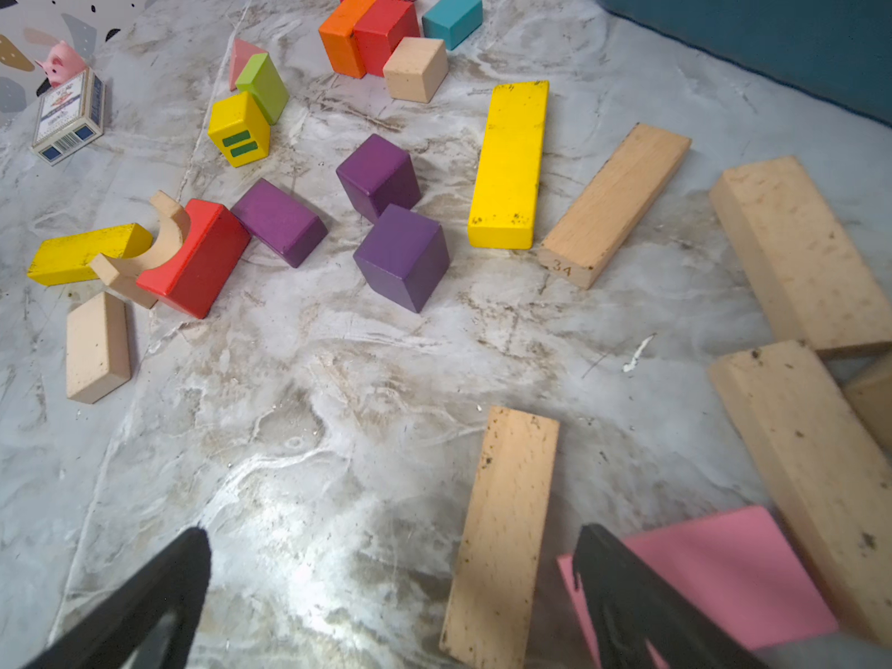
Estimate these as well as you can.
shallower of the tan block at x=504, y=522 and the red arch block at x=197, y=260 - The tan block.
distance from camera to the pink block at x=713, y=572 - 105 millimeters.
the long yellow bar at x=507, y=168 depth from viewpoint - 181 millimeters.
